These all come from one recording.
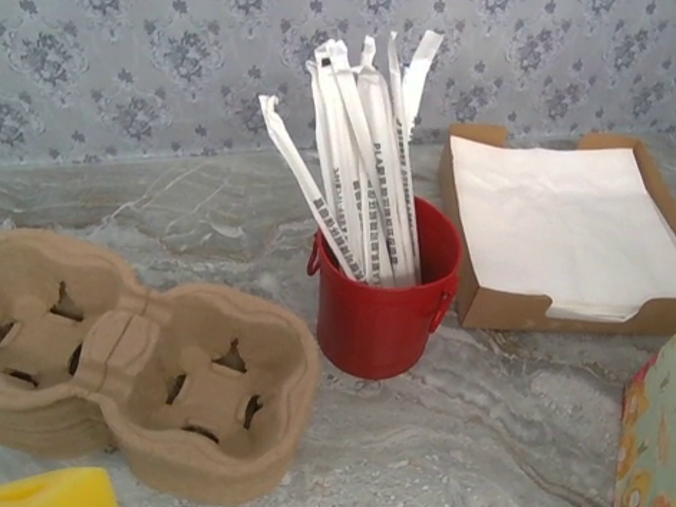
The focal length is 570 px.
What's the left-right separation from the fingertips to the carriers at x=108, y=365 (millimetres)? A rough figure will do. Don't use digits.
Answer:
One hundred forty-eight millimetres to the left.
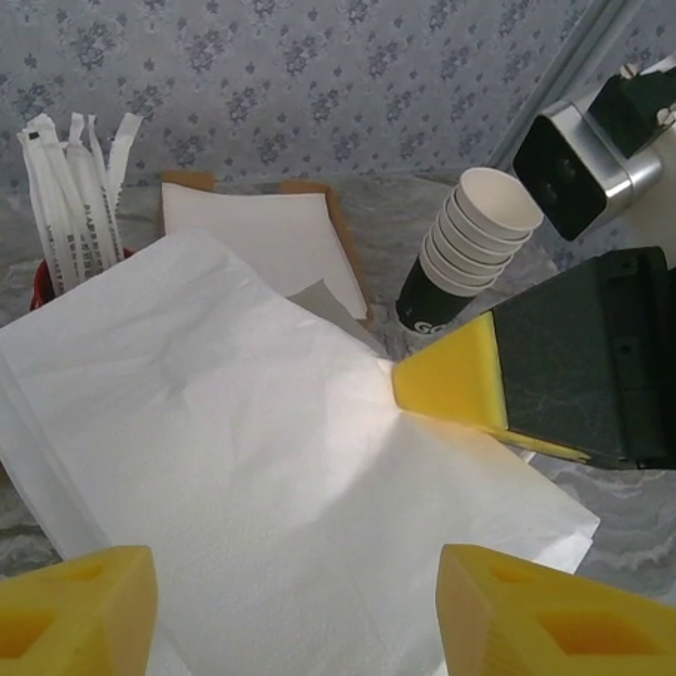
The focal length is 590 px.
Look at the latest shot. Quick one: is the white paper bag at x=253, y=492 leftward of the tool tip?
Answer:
Yes.
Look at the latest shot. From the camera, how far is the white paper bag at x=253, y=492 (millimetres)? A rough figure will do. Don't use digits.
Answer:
One hundred fifty-six millimetres.
